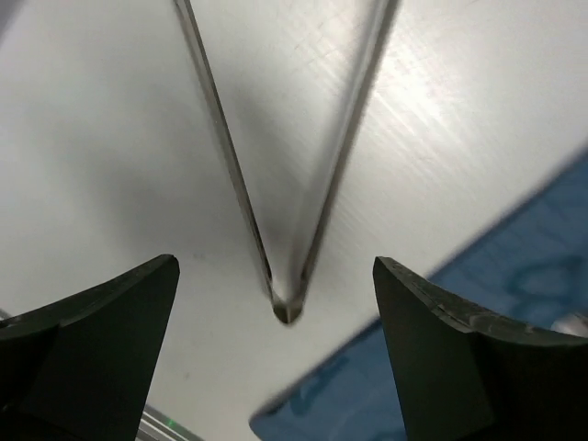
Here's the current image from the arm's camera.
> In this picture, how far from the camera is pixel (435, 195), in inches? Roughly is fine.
9 in, roughly.
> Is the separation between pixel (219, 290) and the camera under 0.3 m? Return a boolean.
True
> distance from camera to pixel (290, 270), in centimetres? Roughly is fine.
Around 25 cm.
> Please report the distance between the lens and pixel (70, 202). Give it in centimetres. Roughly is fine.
It's about 23 cm away.
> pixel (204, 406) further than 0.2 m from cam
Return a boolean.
True
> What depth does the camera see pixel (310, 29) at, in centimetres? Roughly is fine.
Pixel (310, 29) sits about 19 cm away.
